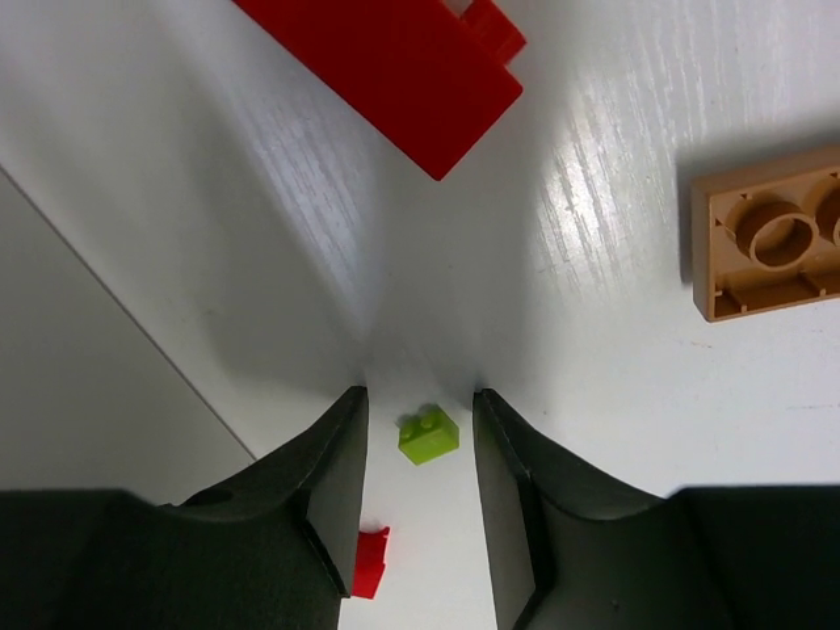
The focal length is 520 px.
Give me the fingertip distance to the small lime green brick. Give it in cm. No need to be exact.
1 centimeter
